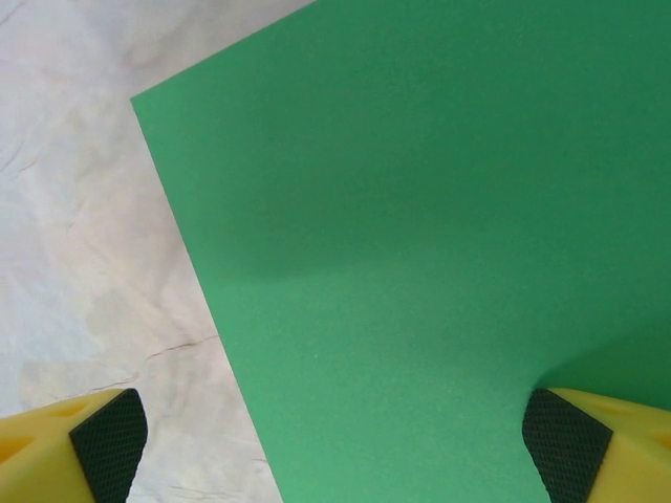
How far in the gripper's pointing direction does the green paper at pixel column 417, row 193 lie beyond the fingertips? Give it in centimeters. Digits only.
1.5
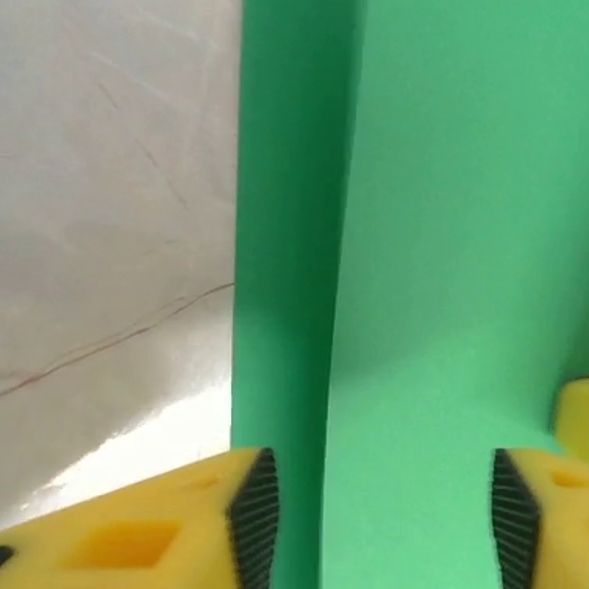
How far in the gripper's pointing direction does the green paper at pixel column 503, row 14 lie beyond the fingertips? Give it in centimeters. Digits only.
6.4
